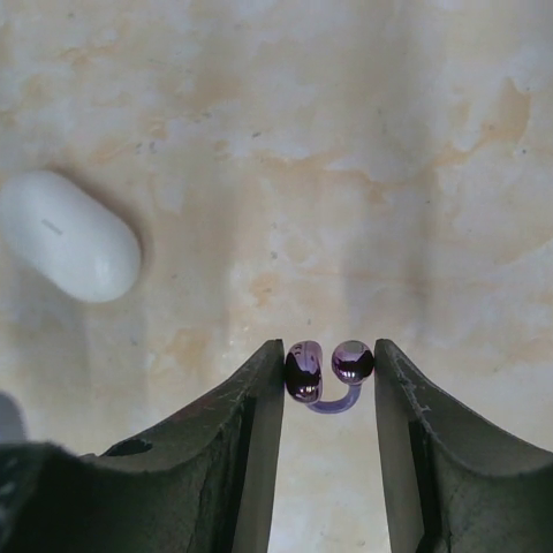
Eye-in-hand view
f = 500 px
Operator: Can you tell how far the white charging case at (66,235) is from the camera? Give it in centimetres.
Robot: approx. 19.7 centimetres
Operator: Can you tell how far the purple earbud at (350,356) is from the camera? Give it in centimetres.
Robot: approx. 14.6 centimetres
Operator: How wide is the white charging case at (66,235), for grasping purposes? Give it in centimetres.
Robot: approx. 3.7 centimetres
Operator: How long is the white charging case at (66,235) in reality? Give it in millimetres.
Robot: approx. 64 millimetres
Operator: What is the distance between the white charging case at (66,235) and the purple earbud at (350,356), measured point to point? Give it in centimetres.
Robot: approx. 13.0 centimetres
